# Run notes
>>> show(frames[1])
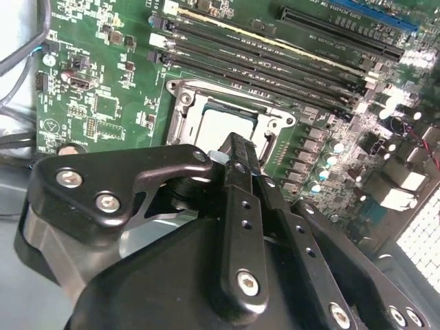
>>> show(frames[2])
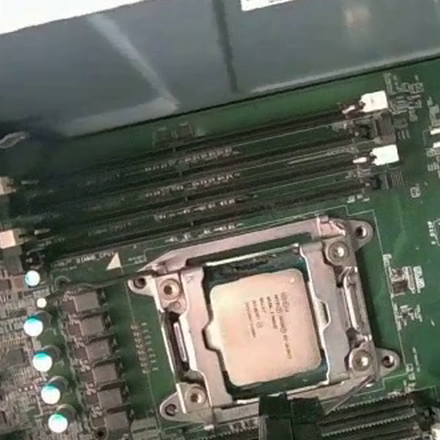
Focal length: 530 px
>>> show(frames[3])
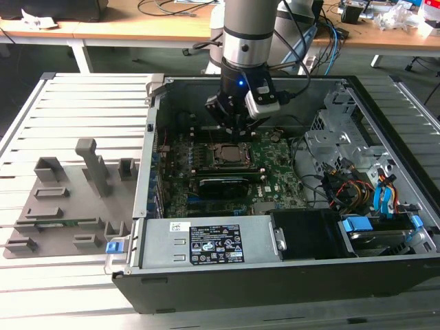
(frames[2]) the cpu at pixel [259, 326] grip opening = 0.044 m.
